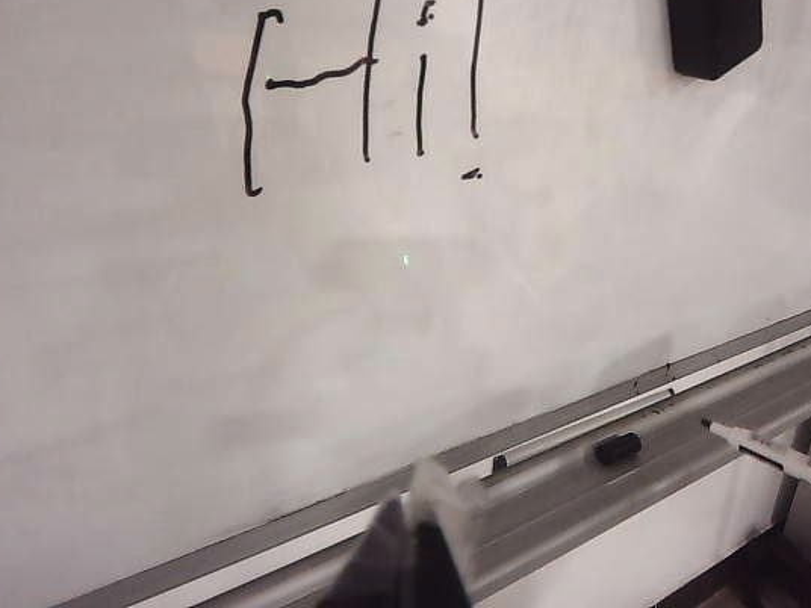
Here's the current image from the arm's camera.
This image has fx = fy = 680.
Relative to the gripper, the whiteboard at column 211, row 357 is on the left.
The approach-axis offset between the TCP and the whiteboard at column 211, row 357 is 7.1 inches.
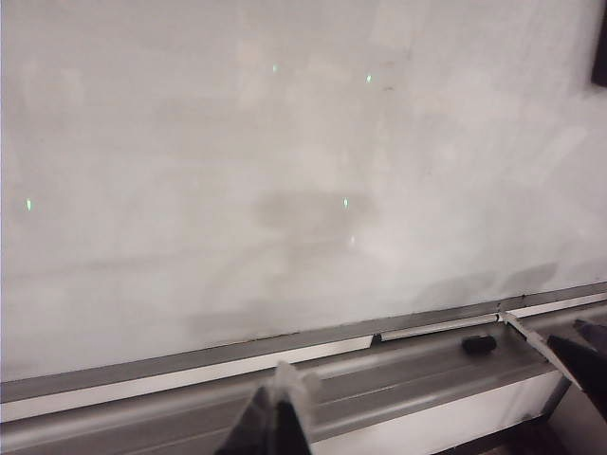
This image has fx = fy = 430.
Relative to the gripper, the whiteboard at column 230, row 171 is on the left.
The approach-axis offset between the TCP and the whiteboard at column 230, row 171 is 7.1 inches.
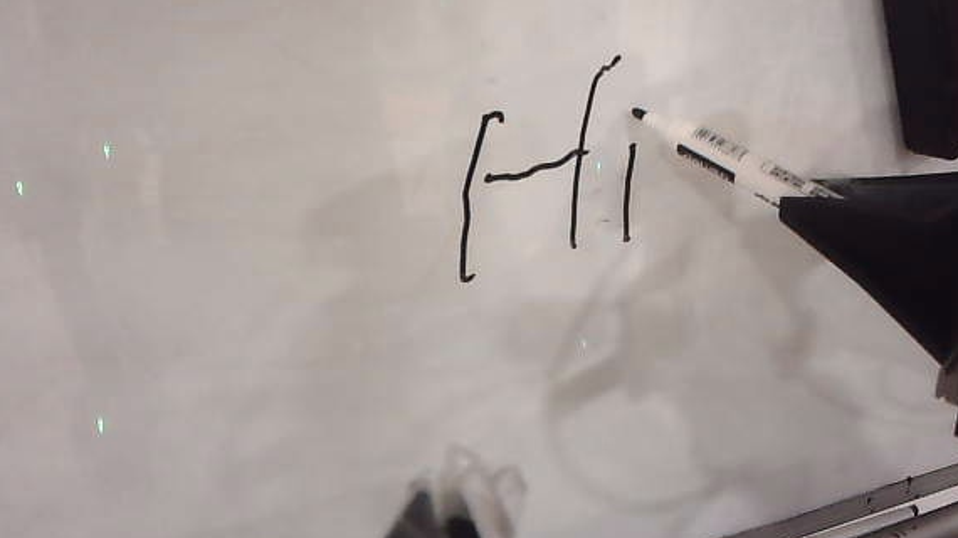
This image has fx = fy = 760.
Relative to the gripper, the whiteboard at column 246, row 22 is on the left.
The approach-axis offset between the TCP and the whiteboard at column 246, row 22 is 7.9 inches.
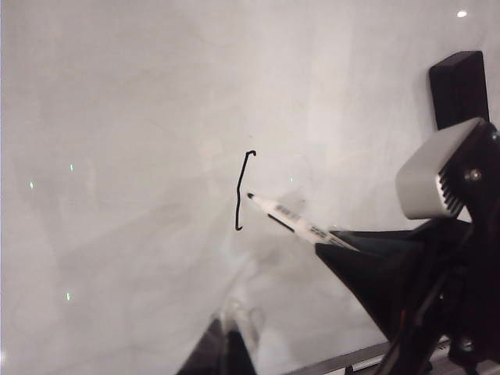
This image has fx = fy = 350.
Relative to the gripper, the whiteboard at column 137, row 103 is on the left.
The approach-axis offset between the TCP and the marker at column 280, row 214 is 6.9 inches.
